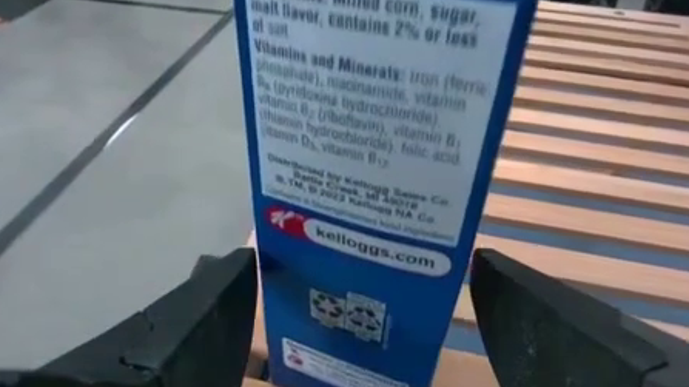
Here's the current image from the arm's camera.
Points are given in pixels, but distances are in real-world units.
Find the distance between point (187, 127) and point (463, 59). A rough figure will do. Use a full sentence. The real-world distance between point (187, 127) and point (463, 59) is approximately 213 centimeters.
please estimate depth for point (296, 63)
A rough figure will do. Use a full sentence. Along the camera's viewing axis, point (296, 63) is 8 centimeters out.
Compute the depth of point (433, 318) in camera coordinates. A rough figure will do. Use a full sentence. The camera sees point (433, 318) at a depth of 10 centimeters.
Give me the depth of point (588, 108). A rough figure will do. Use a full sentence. Measured from the camera, point (588, 108) is 28 centimeters away.
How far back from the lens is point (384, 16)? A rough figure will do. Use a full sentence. The distance between the lens and point (384, 16) is 7 centimeters.
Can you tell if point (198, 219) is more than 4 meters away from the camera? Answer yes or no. No.
